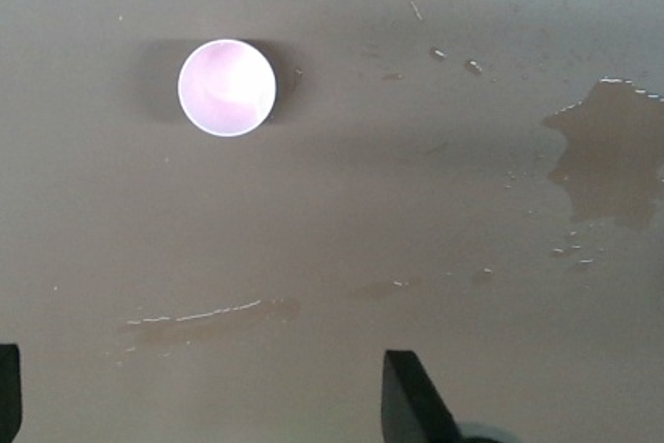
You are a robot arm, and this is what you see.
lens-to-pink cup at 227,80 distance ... 558 mm
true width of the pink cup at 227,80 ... 81 mm
